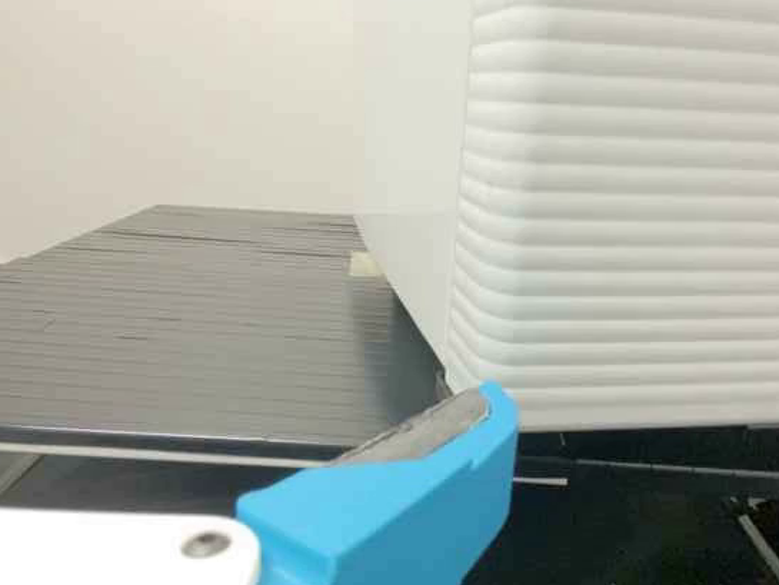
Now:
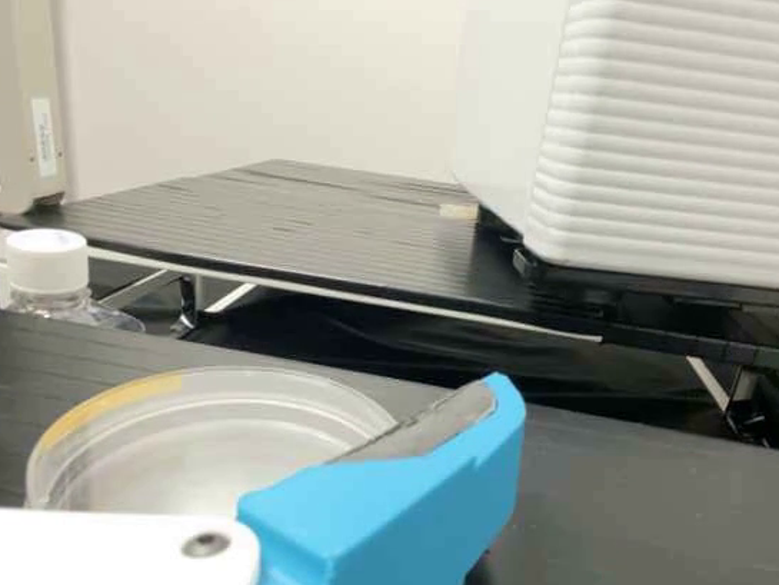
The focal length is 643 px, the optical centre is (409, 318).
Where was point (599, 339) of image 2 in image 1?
[564, 482]
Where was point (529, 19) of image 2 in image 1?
[424, 59]
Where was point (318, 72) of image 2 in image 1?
[199, 99]
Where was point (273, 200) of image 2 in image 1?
[139, 282]
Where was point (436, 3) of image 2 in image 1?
[324, 14]
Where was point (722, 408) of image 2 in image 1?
hidden
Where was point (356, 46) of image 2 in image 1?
[239, 67]
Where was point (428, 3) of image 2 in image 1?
[314, 14]
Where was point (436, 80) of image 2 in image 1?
[335, 99]
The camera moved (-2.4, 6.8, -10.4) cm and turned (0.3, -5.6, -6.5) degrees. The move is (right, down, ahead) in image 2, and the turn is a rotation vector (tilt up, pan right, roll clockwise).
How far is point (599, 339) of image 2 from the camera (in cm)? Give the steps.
Match in image 1: (564, 482)
Lens distortion: small
Corrected for the turn = (564, 482) rotated by (-0.3, 5.6, 6.5) degrees = (612, 511)
Parallax in y = 511 - 339 = 172 px
Pixels from centre = 511 - 318 = 193 px
Depth = (focal length · move down - pixels from centre · move ahead) / parallax = (643 · 6.8 - 193 · (-10.4)) / 172 = (4372.4 - (-2007.2)) / 172 = 6379.6 / 172 = 37.1 cm
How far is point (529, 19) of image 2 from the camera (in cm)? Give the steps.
Match in image 1: (424, 59)
Lens distortion: small
Corrected for the turn = (424, 59) rotated by (-0.3, 5.6, 6.5) degrees = (516, 67)
Parallax in y = 67 - 19 = 48 px
Pixels from centre = 67 - 318 = -251 px
Depth = (focal length · move down - pixels from centre · move ahead) / parallax = (643 · 6.8 - (-251) · (-10.4)) / 48 = (4372.4 - 2610.4) / 48 = 1762 / 48 = 36.7 cm
